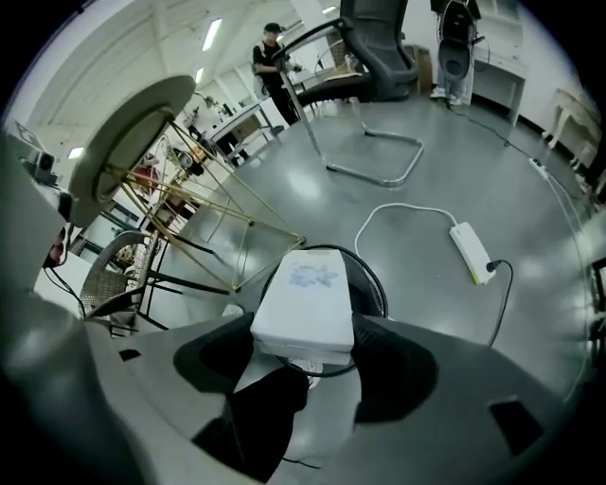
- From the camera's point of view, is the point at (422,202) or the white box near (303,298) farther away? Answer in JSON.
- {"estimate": "point at (422,202)"}
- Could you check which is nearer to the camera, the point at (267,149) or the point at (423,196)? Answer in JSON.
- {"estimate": "point at (423,196)"}
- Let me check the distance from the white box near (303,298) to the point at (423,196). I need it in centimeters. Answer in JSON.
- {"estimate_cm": 71.3}
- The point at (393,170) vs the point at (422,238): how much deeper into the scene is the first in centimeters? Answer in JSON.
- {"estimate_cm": 18.1}
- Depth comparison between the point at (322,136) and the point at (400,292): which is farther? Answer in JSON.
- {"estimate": "point at (322,136)"}
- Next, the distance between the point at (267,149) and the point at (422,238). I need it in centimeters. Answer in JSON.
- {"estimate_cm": 162.4}
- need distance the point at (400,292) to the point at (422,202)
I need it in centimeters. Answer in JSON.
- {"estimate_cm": 40.0}
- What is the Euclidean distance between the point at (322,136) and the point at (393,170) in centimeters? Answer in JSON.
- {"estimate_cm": 75.0}
